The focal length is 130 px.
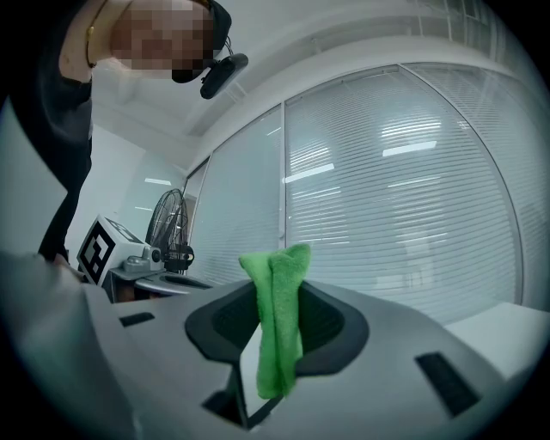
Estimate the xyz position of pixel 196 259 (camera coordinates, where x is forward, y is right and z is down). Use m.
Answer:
(1.004, -0.736, 0.389)

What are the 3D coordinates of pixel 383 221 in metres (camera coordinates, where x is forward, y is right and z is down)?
(0.386, 0.367, 0.019)

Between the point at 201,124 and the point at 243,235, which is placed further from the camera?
the point at 201,124

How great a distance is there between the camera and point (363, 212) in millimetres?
434

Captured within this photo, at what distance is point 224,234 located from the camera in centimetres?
84.7

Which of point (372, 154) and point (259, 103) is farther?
point (259, 103)

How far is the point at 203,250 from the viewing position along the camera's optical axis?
966 millimetres

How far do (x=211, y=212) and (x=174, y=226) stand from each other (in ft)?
1.72

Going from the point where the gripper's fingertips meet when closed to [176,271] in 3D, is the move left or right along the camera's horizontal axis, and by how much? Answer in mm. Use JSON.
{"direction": "left", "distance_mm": 584}

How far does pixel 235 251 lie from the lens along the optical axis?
29.34 inches

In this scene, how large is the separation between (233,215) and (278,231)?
38.9cm

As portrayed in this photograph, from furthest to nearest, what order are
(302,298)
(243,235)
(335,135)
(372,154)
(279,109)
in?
(279,109)
(243,235)
(335,135)
(372,154)
(302,298)

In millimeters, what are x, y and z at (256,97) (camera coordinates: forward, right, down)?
(1316, -296, -1529)

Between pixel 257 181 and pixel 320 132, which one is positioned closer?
pixel 320 132

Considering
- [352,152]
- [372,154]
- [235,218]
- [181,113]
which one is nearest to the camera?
[372,154]

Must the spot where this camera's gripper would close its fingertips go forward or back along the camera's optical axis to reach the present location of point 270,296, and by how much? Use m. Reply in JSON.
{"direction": "back", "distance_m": 0.019}

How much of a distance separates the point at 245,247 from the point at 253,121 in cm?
118.5

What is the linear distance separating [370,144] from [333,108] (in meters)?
0.39

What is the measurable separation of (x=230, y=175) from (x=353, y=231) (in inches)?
37.89

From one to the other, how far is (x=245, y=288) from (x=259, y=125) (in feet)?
4.17

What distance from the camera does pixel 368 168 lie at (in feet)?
1.50

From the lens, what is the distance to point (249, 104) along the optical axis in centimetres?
135.4

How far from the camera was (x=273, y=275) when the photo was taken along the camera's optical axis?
9.6 cm

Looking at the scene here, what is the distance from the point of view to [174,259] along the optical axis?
0.58 metres

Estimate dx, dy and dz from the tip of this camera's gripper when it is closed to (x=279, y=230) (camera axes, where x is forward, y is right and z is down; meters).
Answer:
(0.494, 0.008, 0.015)

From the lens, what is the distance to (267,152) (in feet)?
2.68

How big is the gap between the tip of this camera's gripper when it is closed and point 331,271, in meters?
0.43
